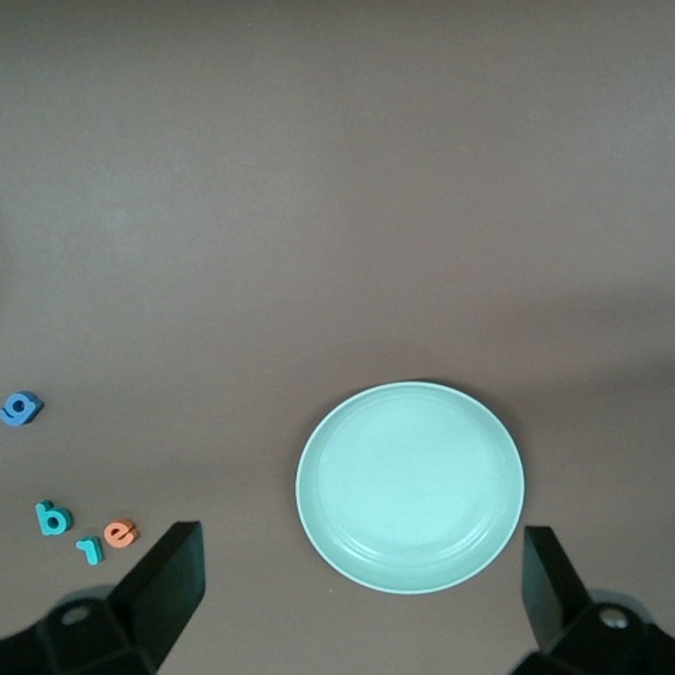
The blue plate: how wide, in centimeters? Round it. Answer: My estimate is 20 cm.
Range to the blue plate, in centimeters? Round it. Answer: Approximately 49 cm.
